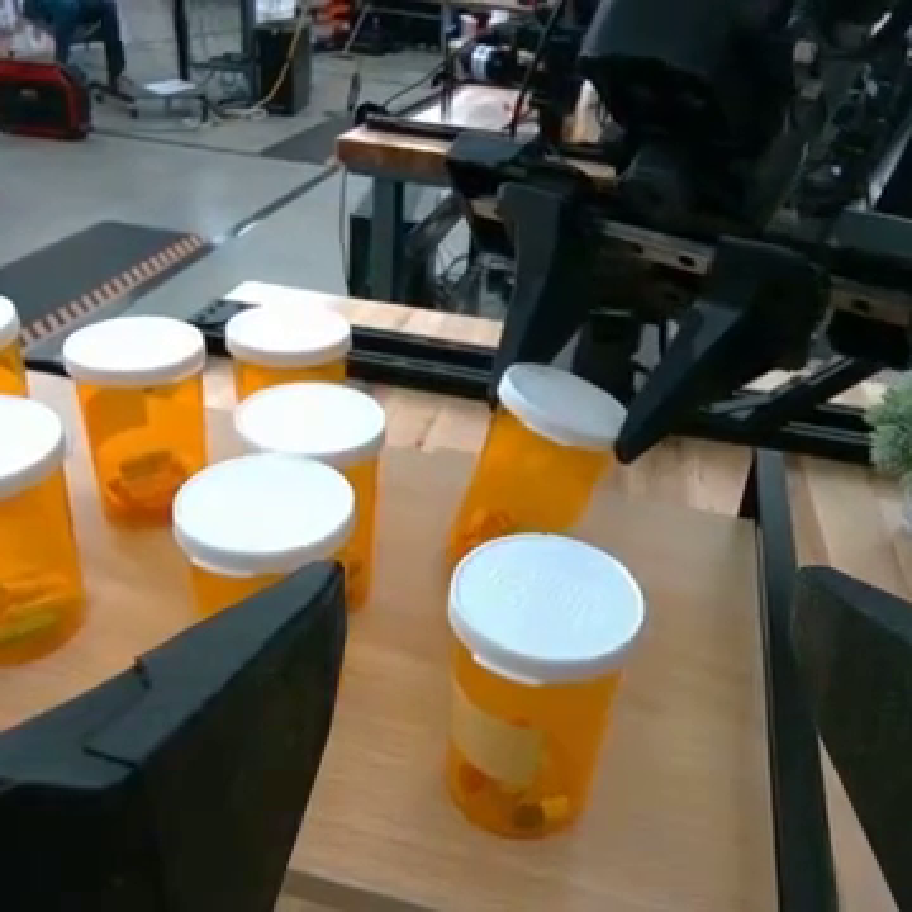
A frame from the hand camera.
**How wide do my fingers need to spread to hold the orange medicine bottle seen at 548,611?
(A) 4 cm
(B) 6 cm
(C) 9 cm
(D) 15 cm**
A

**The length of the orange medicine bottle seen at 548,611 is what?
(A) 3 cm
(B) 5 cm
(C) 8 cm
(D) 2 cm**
C

